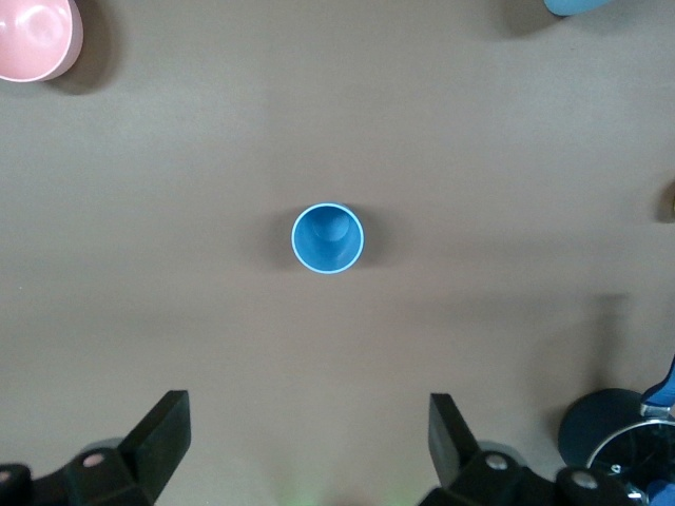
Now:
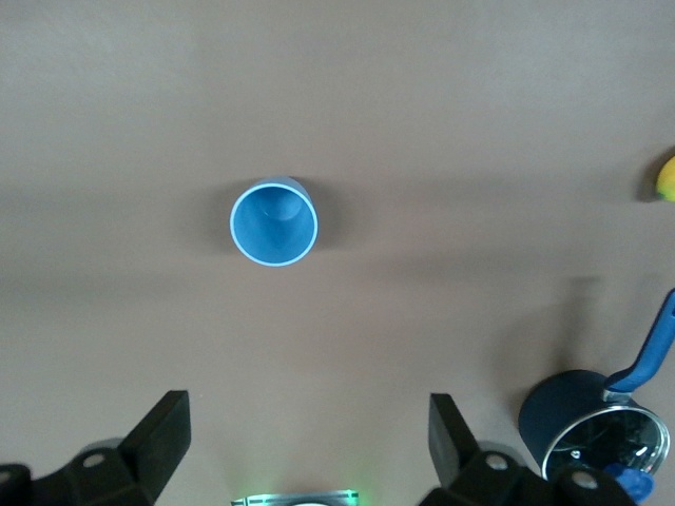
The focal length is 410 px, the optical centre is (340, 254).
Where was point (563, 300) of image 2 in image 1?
[593, 317]
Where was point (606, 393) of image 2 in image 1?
[644, 408]
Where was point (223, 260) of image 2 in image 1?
[280, 276]
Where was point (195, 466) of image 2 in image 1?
[246, 473]
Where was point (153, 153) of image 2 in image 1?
[227, 185]
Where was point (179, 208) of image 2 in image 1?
[246, 230]
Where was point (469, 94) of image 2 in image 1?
[492, 131]
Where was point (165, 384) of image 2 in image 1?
[224, 390]
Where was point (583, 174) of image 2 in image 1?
[602, 198]
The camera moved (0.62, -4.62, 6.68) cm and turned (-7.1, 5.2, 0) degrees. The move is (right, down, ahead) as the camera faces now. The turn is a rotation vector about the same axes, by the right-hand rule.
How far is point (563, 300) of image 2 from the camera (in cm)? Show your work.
In image 1: (593, 317)
Lens distortion: small
Without the rotation = (593, 317) rotated by (7.1, -5.2, 0) degrees = (542, 264)
Parallax in y = 264 − 300 = -36 px
Pixels from centre = 264 − 254 = 10 px
Depth = (focal length × move down − pixels from centre × move ahead) ÷ parallax = (410 × (-4.62) − 10 × 6.68) ÷ (-36) = (-1894.2 − 66.8) ÷ (-36) = -1961 ÷ (-36) = 54.5 cm
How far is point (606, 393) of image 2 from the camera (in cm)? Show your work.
In image 1: (644, 408)
Lens distortion: small
Without the rotation = (644, 408) rotated by (7.1, -5.2, 0) degrees = (580, 345)
Parallax in y = 345 − 393 = -48 px
Pixels from centre = 345 − 254 = 91 px
Depth = (focal length × move down − pixels from centre × move ahead) ÷ parallax = (410 × (-4.62) − 91 × 6.68) ÷ (-48) = (-1894.2 − 607.88) ÷ (-48) = -2502.08 ÷ (-48) = 52.1 cm
